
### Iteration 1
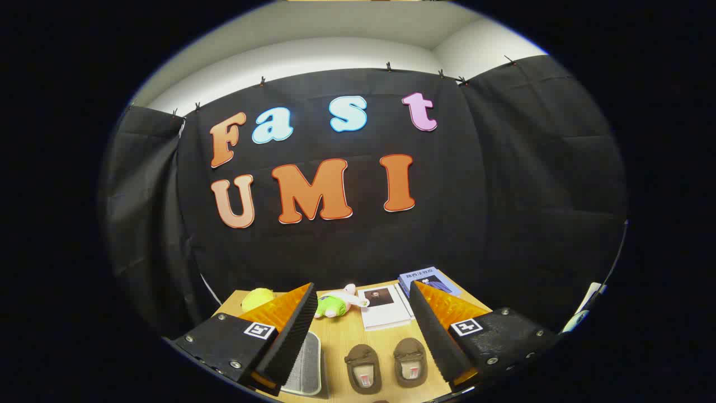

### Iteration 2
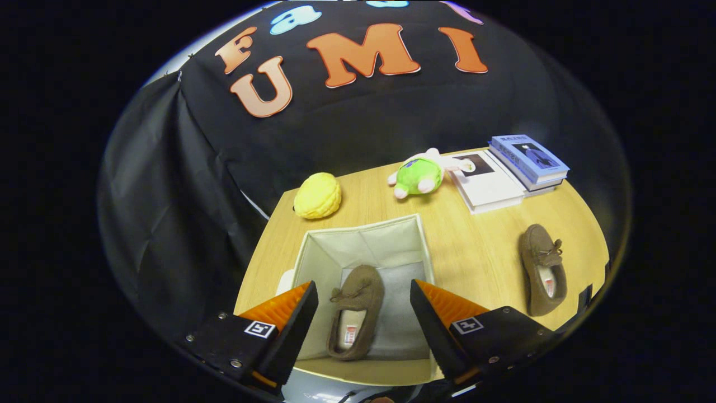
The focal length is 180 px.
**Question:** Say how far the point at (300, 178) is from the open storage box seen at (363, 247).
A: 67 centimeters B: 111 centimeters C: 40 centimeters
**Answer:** A

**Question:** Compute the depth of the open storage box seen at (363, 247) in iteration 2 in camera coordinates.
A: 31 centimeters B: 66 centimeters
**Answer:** A

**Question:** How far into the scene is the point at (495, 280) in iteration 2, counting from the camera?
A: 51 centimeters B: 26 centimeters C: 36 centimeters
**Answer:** B

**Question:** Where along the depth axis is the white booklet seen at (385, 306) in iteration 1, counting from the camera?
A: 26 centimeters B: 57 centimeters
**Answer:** B

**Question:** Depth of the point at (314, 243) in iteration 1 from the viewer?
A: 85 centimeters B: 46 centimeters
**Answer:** A

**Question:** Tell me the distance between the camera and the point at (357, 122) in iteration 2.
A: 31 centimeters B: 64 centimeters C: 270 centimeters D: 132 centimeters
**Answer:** B

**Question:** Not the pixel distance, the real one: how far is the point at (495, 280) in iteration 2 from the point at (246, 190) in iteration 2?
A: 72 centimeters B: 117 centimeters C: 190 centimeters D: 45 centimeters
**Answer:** B

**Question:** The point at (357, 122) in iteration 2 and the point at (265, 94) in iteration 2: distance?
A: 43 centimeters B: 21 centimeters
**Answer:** A

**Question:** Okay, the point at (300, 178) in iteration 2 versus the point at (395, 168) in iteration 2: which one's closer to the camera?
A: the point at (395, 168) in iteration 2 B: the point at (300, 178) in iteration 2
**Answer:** A

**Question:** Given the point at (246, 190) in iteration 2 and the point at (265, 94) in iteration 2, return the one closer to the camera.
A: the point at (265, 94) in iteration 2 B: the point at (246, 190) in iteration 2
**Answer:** A

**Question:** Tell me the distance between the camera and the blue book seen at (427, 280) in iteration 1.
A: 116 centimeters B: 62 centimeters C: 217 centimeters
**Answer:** B

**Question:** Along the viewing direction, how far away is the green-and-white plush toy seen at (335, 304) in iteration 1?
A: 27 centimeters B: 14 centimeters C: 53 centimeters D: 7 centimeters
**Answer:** C

